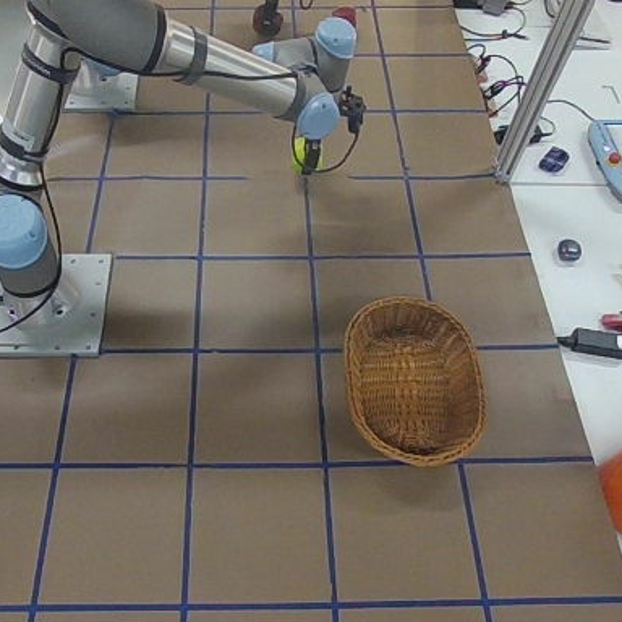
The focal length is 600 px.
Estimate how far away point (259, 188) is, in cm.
140.1
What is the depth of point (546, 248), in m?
1.405
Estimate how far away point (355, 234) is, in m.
1.332
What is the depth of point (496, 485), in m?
1.036
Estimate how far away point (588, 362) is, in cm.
125.0
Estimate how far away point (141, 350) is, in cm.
118.3
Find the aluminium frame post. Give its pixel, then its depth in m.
(567, 33), 1.099 m
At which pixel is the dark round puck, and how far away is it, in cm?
(567, 250), 138.3 cm
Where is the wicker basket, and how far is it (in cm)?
(415, 371), 113.3 cm
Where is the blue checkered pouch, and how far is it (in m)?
(554, 159), 1.525 m
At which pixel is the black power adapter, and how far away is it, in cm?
(593, 340), 125.8 cm
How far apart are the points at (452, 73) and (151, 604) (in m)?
1.537
